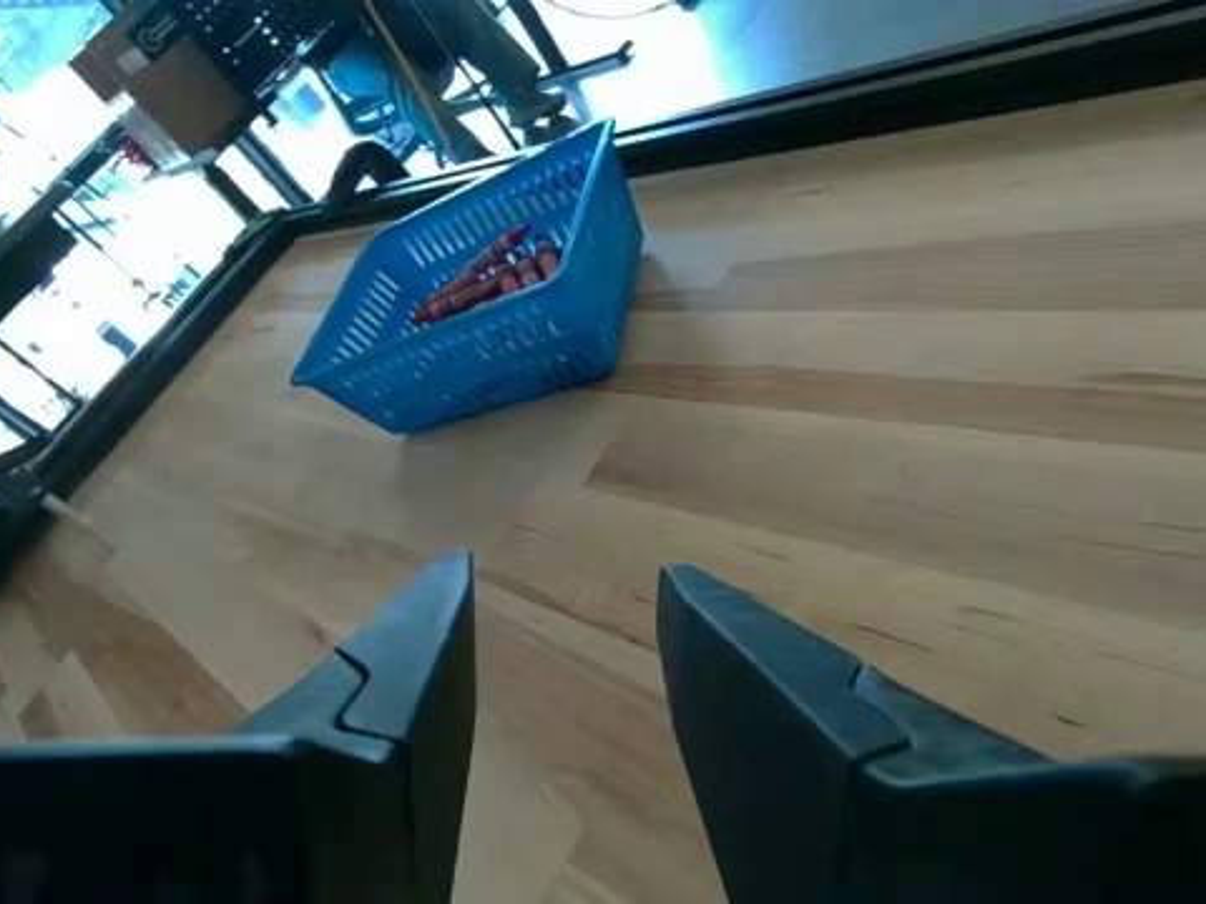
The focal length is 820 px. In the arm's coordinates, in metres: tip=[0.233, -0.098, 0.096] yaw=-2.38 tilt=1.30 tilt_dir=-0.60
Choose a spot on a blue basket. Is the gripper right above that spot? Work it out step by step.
Blue basket: at (413, 375)
Going straight down, the gripper lands at: (874, 879)
Gap right in the picture ≈ -0.110 m
Gap up in the picture ≈ 0.217 m
Picture right, in the arm's axes = (cos(yaw), sin(yaw)) = (cos(-2.38), sin(-2.38)) = (-0.724, -0.690)
Picture up, in the arm's axes = (-sin(yaw), cos(yaw)) = (0.690, -0.724)
Move = gap right × picture right + gap up × picture up = -0.110 × (-0.724, -0.690) + 0.217 × (0.690, -0.724) = (0.229, -0.081) m
Goal = tip + move = (0.233, -0.098) + (0.229, -0.081) = (0.462, -0.179) m
Length of the move = √(0.229² + (-0.081)²) = 0.243 m
Lined up (within 0.02 m)? 0.243 ≥ 0.02, so no
